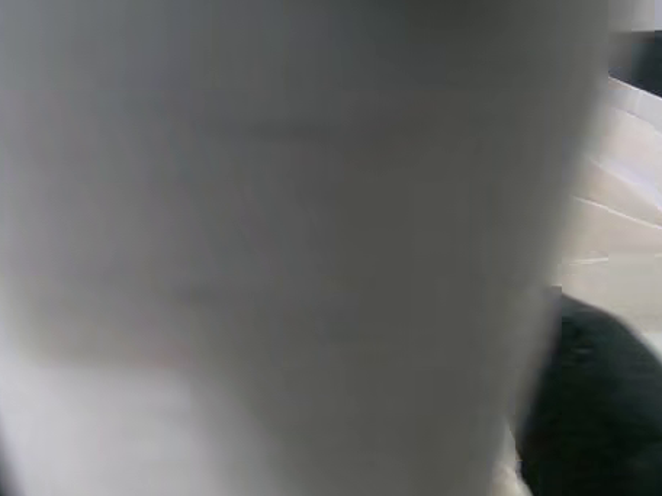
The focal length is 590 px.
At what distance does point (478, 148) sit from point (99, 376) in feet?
0.147

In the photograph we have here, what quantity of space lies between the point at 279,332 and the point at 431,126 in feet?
0.078

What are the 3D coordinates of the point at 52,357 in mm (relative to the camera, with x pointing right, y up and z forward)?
(-26, -10, 55)

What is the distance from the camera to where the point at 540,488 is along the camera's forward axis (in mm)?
72

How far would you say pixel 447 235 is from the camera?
0.204ft

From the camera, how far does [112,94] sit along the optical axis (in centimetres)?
4.8

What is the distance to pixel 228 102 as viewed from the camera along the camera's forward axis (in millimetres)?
50

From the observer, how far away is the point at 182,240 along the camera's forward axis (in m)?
0.052

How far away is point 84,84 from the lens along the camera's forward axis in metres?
0.048

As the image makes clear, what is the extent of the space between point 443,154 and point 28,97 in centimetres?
3.8

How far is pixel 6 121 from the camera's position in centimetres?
5.1

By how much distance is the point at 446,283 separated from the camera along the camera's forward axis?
0.064 meters

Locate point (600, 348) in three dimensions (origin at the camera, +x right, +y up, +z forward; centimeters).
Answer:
(3.2, -1.2, 7.3)

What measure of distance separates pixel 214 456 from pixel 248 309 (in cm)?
1.5

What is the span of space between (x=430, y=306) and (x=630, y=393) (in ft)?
0.088

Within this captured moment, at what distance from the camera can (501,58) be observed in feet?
0.242

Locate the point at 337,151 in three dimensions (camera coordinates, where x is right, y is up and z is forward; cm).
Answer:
(0.1, 0.9, 5.3)
